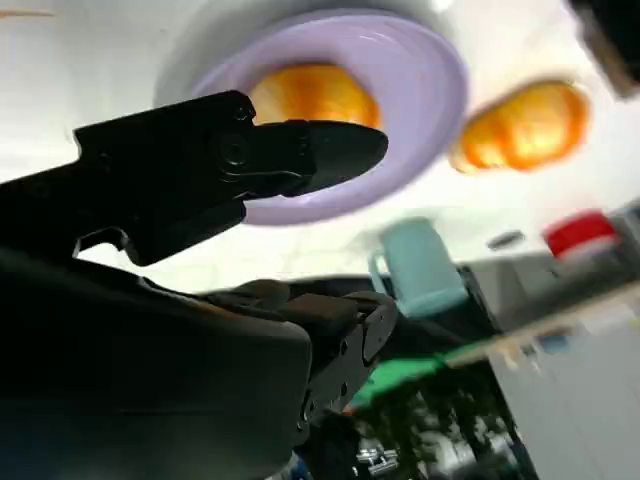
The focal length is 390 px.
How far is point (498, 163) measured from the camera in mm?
317

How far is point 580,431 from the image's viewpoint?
73.54 inches

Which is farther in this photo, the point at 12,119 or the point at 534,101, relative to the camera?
the point at 534,101

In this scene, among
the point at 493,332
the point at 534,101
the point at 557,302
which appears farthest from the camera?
the point at 557,302

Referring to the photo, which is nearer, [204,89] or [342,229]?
[204,89]

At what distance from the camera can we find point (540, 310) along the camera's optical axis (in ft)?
5.649

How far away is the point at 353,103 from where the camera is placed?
21.9 cm

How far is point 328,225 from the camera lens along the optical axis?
422 millimetres

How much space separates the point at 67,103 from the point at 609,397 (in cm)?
221.6

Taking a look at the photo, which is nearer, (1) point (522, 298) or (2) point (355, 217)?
(2) point (355, 217)

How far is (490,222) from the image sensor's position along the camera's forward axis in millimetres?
532

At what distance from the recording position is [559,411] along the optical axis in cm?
194.3

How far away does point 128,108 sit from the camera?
0.220 meters

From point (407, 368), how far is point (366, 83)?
918 mm

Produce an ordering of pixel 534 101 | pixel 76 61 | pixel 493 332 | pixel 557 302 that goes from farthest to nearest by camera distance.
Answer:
pixel 557 302
pixel 493 332
pixel 534 101
pixel 76 61

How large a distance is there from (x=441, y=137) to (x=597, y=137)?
0.712ft

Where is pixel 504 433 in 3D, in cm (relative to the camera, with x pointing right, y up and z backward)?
(167.7, -173.5, -354.3)

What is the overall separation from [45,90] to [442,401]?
13.417ft

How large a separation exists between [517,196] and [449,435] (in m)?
3.956

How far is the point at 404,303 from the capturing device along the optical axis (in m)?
0.443

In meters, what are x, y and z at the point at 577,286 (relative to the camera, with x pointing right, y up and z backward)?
(1.062, -0.177, -1.606)

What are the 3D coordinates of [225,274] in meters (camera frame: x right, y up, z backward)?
(-0.113, -0.036, -0.467)

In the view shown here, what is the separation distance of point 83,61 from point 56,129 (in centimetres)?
5.2
